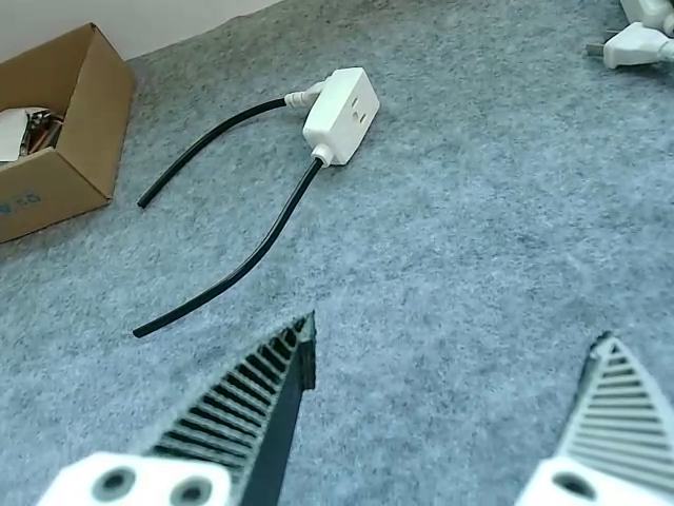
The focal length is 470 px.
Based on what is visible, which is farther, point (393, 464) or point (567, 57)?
point (567, 57)

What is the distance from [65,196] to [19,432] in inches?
7.03

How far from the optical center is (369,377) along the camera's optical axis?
222 mm

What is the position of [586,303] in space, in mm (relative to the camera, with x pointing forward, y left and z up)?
(210, -108, -20)

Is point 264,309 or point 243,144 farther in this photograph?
point 243,144

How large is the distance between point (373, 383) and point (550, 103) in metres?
0.20

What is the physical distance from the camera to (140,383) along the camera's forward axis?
0.851 ft

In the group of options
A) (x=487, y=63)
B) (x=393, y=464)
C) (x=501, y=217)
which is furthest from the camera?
(x=487, y=63)

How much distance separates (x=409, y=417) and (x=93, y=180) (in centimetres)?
29.6

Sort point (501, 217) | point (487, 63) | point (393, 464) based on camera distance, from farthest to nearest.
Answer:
point (487, 63)
point (501, 217)
point (393, 464)

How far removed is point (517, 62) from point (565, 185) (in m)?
0.11

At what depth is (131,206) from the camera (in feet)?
1.20

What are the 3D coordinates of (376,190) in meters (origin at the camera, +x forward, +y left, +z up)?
(0.291, -0.023, 0.041)

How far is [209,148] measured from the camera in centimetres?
38.2

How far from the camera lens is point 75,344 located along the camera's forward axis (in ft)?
0.97

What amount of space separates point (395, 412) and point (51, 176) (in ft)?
0.99

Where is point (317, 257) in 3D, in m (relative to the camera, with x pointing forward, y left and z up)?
(0.275, 0.013, -0.001)

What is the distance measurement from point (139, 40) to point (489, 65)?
1.245 ft

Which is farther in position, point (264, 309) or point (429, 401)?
point (264, 309)

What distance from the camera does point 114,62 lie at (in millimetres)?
465

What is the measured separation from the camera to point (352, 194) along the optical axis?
0.969 feet

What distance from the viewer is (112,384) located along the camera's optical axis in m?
0.27

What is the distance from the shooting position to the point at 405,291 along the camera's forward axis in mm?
244
